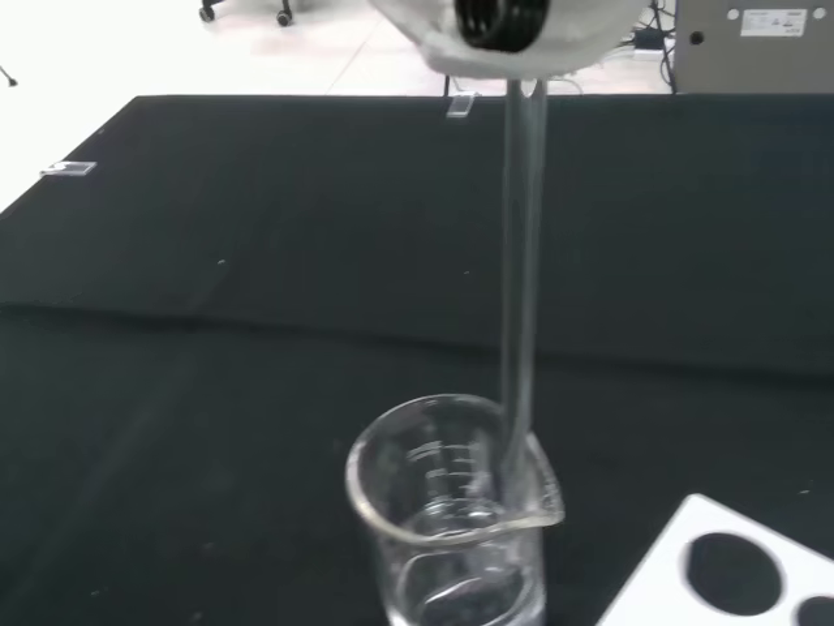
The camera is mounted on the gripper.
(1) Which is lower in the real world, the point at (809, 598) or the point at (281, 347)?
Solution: the point at (281, 347)
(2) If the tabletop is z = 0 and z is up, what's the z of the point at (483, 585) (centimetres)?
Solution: 4.3 centimetres
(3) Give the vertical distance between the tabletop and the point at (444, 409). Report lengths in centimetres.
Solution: 9.4 centimetres
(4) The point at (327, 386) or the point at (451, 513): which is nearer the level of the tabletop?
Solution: the point at (327, 386)
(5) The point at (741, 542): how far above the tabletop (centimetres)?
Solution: 8.5 centimetres
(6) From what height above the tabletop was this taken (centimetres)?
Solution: 31.6 centimetres
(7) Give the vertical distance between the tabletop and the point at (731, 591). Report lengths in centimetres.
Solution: 8.4 centimetres
